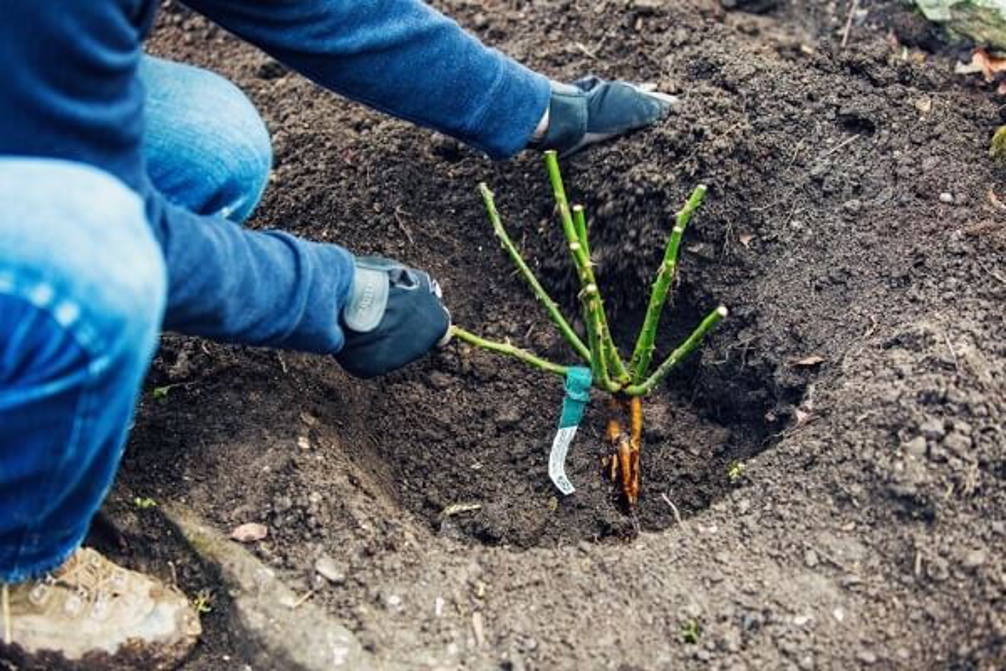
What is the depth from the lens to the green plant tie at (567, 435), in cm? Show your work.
Edge pixels: (579, 366), (559, 491)
Real span across the line of sight ≈ 23.4 cm
Span in the image = sqrt((579 - 559)^2 + (491 - 366)^2) = 127 px
Focal length ≈ 1170 px
Distance = focal length * real span / span in the image = 1170 * 23.4 / 127 = 215.6 cm
